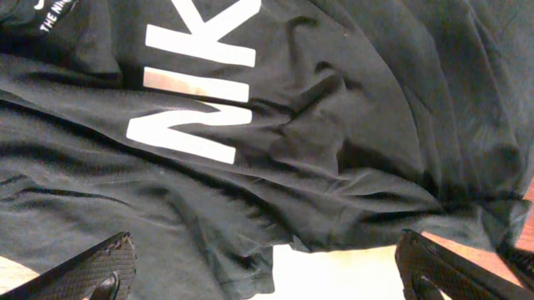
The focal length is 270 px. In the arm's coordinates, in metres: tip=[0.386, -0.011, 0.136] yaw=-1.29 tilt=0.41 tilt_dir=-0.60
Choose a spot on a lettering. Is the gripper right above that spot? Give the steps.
Lettering: at (187, 84)
Going straight down, the gripper lands at: (212, 157)
Gap right in the image ≈ -0.018 m
Gap up in the image ≈ 0.061 m
Image right, in the arm's axes = (cos(yaw), sin(yaw)) = (cos(-1.29), sin(-1.29)) = (0.277, -0.961)
Image up, in the arm's axes = (-sin(yaw), cos(yaw)) = (0.961, 0.277)
Move = gap right * image right + gap up * image up = -0.018 * (0.277, -0.961) + 0.061 * (0.961, 0.277) = (0.054, 0.034) m
Target = tip + move = (0.386, -0.011) + (0.054, 0.034) = (0.440, 0.023) m
Distance to move = sqrt(0.054^2 + 0.034^2) = 0.064 m
Lined up (within 0.02 m)? 0.064 >= 0.02, so no
